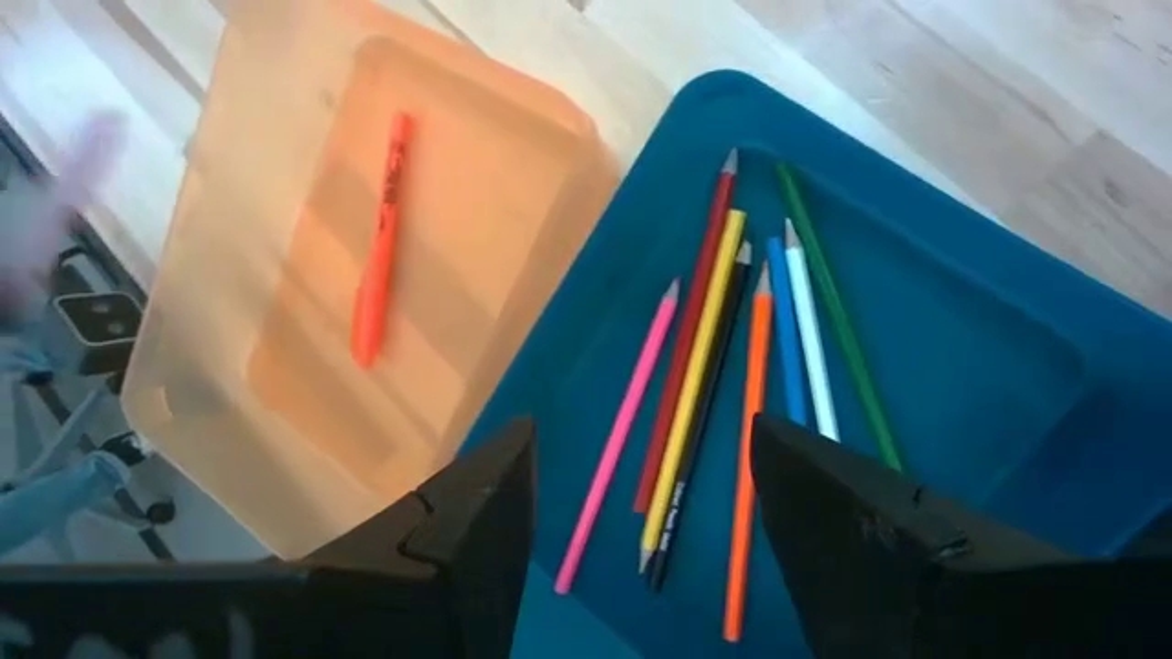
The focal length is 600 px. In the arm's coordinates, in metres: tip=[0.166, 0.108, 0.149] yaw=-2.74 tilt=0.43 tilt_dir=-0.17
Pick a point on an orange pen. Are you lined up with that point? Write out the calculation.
Orange pen: at (379, 240)
Spot straight below the gripper: (743, 330)
Error right in the image ≈ -0.192 m
Error up in the image ≈ 0.040 m
Image right, in the arm's axes = (cos(yaw), sin(yaw)) = (cos(-2.74), sin(-2.74)) = (-0.920, -0.391)
Image up, in the arm's axes = (-sin(yaw), cos(yaw)) = (0.391, -0.920)
Move = error right · image right + error up · image up = -0.192 · (-0.920, -0.391) + 0.040 · (0.391, -0.920) = (0.192, 0.038) m
Target = tip + move = (0.166, 0.108) + (0.192, 0.038) = (0.358, 0.146) m
Distance to move = √(0.192² + 0.038²) = 0.196 m
Lined up (within 0.02 m)? 0.196 ≥ 0.02, so no
